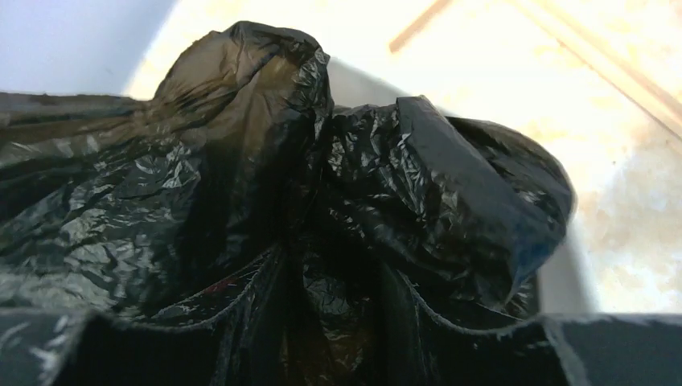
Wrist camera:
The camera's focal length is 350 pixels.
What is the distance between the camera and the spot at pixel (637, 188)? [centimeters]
Approximately 32.9 centimeters
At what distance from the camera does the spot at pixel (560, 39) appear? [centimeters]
Approximately 36.1 centimeters
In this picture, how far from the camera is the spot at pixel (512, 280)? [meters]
Approximately 0.098 meters
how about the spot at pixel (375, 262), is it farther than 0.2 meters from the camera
No
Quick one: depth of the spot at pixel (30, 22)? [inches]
Approximately 18.7 inches
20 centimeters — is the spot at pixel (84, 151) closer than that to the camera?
Yes
